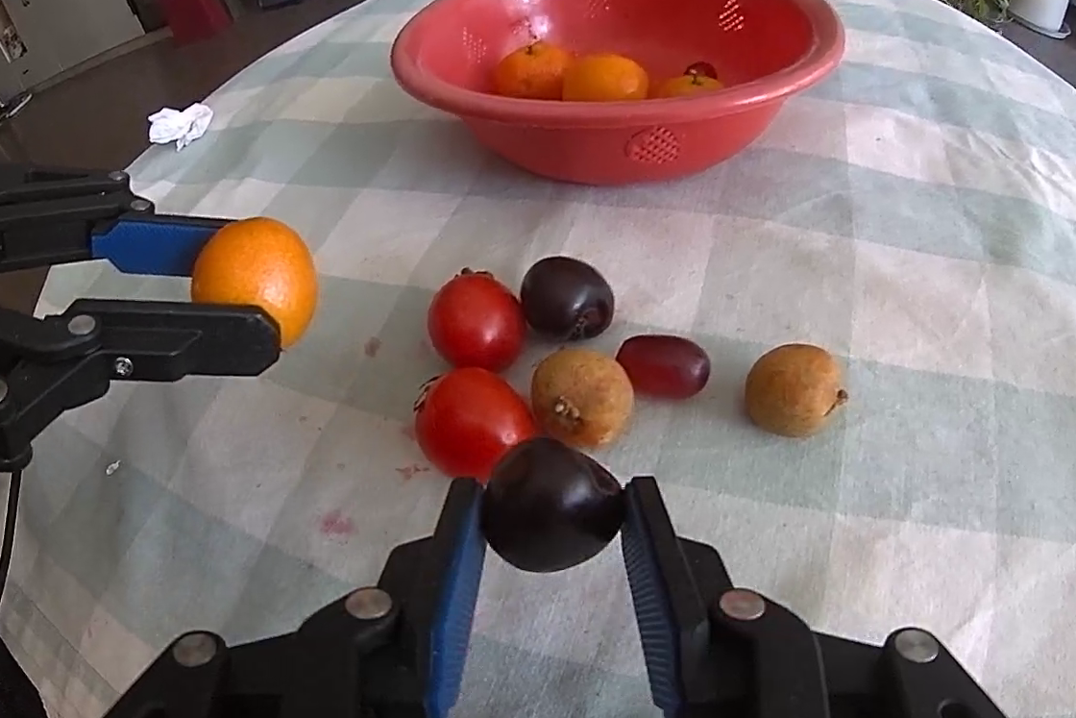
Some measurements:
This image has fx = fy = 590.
Input: Let's figure out how wide the dark plum at (x=550, y=508) is.
Output: 2.7 cm or so.
Input: In this image, which is closer: the orange at (x=257, y=261) or the dark plum at (x=550, y=508)?
Output: The closer one is the dark plum.
Input: What is the Euclidean distance between the orange at (x=257, y=261) and the white tissue at (x=183, y=127)?
Output: I'd say 29.8 cm.
